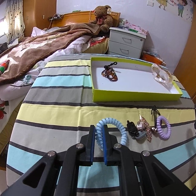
[request] Identify the one closer to the camera: the sparkly clip at [144, 128] or the striped table cloth at [63, 108].
[reply] The sparkly clip
[request] please estimate depth for pixel [87, 91]
A rough figure will do.
[reply] 207 mm
[request] Estimate how far from the lens the black clip at [131, 129] is. A rough figure will do.
[reply] 142 mm
[request] Need to know if the lime-green tray at [136, 94] is further from the camera than the grey nightstand at [126, 43]. Yes or no?
[reply] No
[request] is pixel [147, 87] further away than 100 mm from cam
Yes or no?
[reply] Yes
